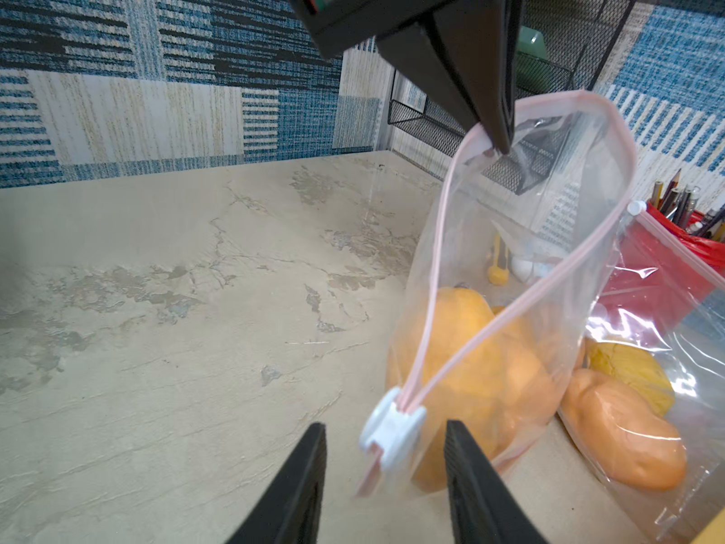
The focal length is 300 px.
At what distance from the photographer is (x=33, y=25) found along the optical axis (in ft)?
1.246

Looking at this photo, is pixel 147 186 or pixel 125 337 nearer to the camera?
pixel 125 337

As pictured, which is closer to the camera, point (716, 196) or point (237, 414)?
point (237, 414)

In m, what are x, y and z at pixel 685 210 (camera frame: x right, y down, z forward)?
(0.342, -0.061, 0.295)

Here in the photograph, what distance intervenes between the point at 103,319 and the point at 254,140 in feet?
1.401

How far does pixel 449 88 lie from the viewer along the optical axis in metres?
0.112

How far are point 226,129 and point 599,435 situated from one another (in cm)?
65.2

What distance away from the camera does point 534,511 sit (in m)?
0.218

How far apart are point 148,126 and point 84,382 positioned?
402 millimetres

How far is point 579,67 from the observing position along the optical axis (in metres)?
0.462

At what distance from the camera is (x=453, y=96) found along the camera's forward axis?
4.54 inches

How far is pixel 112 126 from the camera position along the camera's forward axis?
470 millimetres

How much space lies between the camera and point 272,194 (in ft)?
1.617

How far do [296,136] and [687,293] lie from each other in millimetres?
661

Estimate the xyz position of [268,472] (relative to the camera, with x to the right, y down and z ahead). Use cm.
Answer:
(-6.3, 12.7, 21.4)

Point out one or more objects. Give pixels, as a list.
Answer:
- open zipper bag [520,235]
- white slider [394,438]

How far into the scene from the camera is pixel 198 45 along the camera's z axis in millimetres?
478

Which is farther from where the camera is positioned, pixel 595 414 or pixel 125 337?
pixel 125 337
